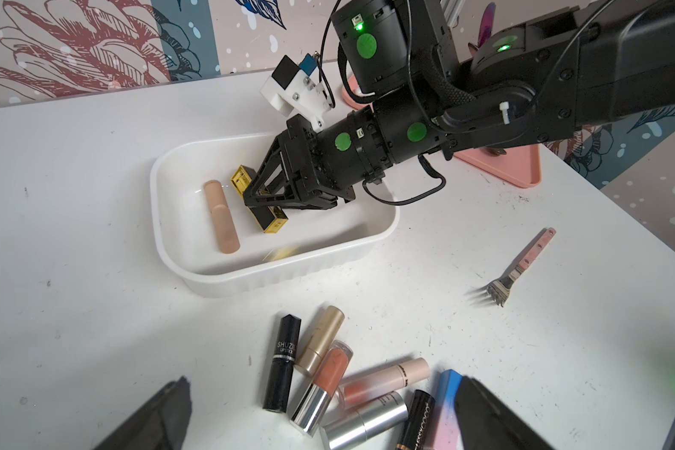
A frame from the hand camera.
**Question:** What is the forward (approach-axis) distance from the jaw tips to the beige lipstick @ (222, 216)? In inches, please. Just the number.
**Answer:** 9.1

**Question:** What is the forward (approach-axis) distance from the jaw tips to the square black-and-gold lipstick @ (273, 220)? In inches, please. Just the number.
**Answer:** 8.3

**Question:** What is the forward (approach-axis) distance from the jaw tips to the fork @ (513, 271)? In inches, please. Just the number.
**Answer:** 10.0

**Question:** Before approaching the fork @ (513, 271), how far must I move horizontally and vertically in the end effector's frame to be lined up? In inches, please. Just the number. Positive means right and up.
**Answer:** [+9.9, -5.2]

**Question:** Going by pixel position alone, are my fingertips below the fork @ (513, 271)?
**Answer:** Yes.

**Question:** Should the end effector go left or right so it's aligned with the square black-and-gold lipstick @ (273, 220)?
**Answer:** left

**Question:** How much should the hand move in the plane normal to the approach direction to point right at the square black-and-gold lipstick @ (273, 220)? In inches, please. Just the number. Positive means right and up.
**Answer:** [-2.0, -1.6]

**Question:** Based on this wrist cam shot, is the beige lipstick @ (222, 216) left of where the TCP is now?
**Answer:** Yes.

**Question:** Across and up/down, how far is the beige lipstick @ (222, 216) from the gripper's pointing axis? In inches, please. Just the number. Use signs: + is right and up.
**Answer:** [-4.4, -1.8]

